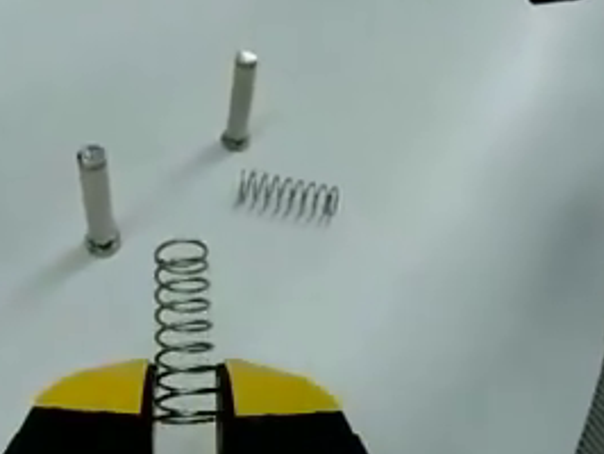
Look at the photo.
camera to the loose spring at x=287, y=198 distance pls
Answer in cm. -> 25.5 cm
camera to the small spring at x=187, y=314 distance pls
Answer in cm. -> 20.1 cm
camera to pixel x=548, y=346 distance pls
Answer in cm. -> 22.8 cm
